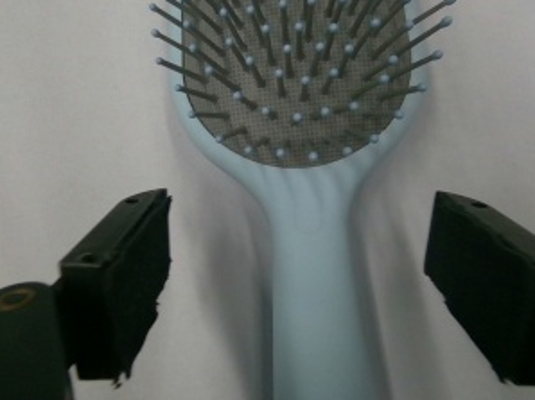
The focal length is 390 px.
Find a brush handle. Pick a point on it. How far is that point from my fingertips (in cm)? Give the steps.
Where the fingertips would meet: pixel (290, 207), depth ≈ 11.2 cm
Brush handle: pixel (325, 370), depth ≈ 8.0 cm
Forward = object depth − fingertip depth = 8.0 − 11.2 = -3.2 cm
Right of the fingertips ≈ 0.5 cm
Down from the fingertips ≈ 3.2 cm
Straight-line distance = √(forward² + right² + down²) = √((-3.2)² + 0.5² + 3.2²) = 4.6 cm
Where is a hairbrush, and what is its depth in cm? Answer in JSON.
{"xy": [298, 60], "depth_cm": 9.0}
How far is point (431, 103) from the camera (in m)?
0.121
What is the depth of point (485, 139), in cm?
11.8
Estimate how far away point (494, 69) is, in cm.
12.0
